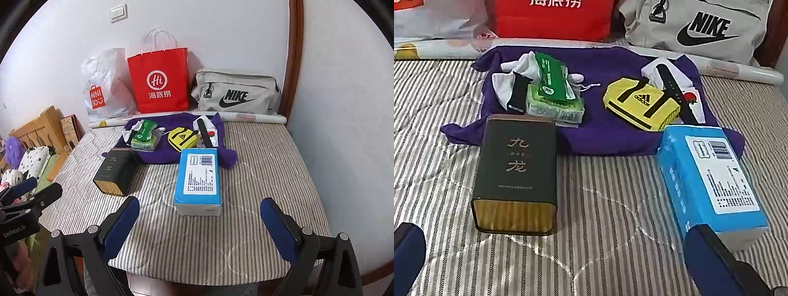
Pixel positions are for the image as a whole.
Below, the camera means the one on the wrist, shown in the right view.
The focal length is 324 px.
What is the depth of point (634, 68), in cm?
54.0
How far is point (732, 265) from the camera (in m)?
0.08
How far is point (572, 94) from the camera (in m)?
0.44
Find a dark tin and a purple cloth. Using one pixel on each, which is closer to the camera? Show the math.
Dark tin: pixel (514, 172), depth ≈ 30.7 cm
Purple cloth: pixel (603, 132), depth ≈ 39.9 cm
Depths: 30.7 < 39.9
Answer: dark tin
